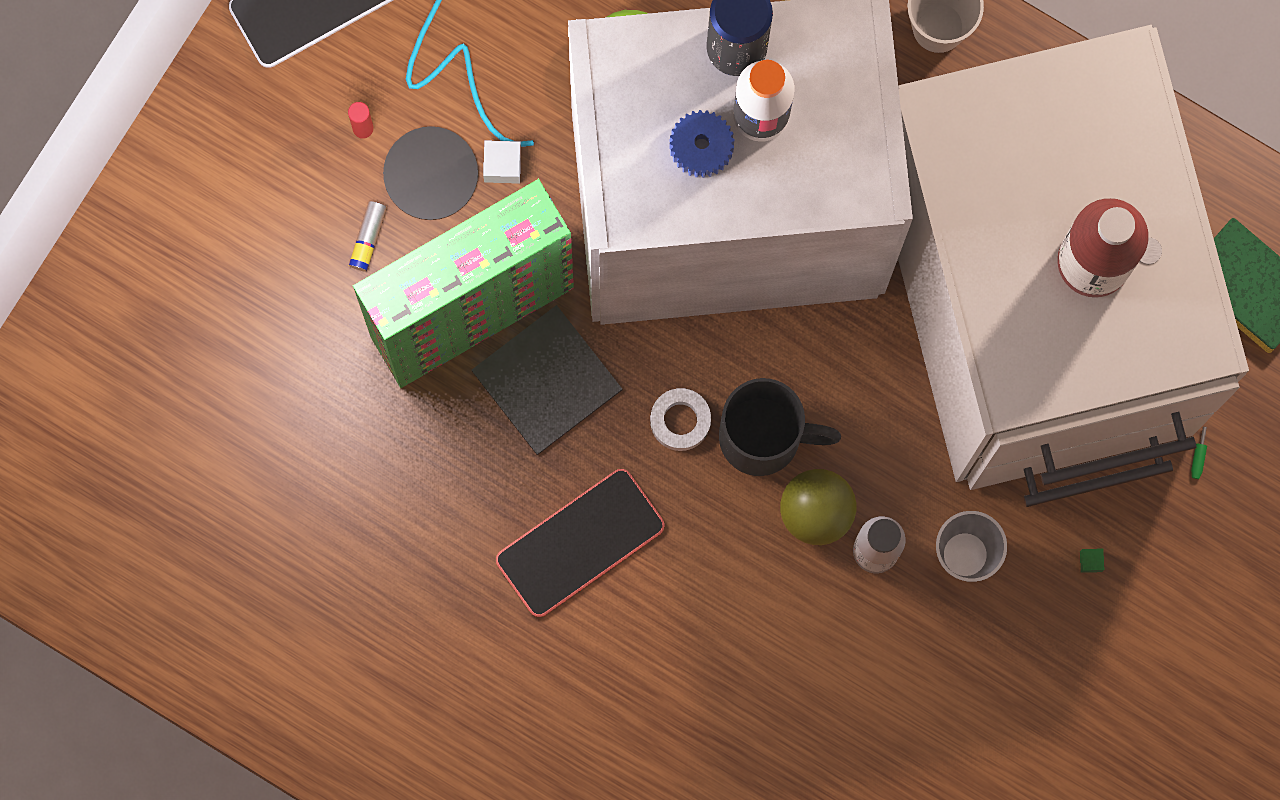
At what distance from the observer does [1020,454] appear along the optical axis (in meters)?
3.883

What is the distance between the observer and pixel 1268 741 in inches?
159.85

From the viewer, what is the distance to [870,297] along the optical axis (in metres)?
4.111

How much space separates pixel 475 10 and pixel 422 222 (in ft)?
0.701

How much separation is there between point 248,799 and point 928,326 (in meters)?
1.101

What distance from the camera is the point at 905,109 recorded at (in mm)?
3809

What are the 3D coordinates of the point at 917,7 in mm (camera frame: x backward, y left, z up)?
(-4129, -266, 376)

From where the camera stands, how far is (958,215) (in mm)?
3796

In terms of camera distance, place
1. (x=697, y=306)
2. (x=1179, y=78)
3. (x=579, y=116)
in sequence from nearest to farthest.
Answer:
(x=579, y=116) → (x=697, y=306) → (x=1179, y=78)

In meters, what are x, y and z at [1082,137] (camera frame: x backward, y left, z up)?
(-3.807, -0.391, 0.232)

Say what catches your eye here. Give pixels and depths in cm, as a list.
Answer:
- mug (767,427): 409.6 cm
- gear (695,155): 372.4 cm

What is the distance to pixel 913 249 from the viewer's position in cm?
397.5

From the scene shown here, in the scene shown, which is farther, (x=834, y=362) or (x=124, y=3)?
(x=124, y=3)

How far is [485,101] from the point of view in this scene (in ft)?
13.595

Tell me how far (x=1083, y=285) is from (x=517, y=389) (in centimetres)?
61.7

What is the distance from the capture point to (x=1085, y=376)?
3.776 m

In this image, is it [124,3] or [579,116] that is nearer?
[579,116]

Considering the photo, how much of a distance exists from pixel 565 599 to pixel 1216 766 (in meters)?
0.633
